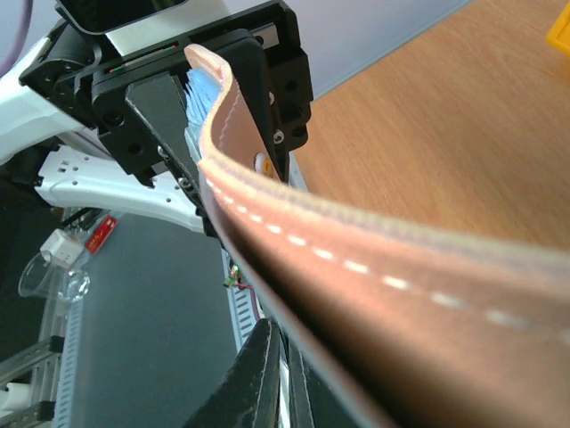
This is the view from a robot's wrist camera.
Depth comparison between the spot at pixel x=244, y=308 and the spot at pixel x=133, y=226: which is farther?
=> the spot at pixel x=133, y=226
